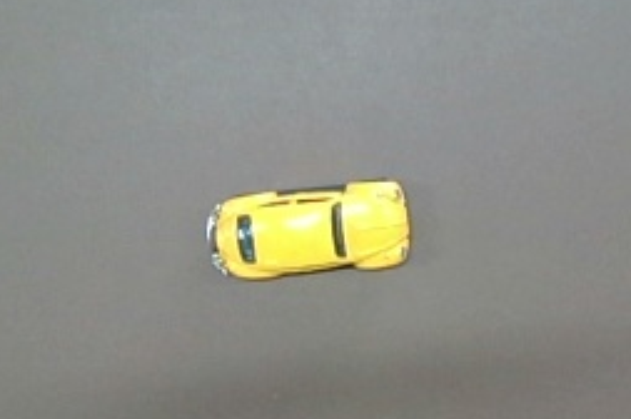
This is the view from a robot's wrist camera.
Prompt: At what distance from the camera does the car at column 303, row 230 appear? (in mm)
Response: It's roughly 517 mm from the lens.

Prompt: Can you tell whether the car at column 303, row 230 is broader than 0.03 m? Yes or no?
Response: Yes

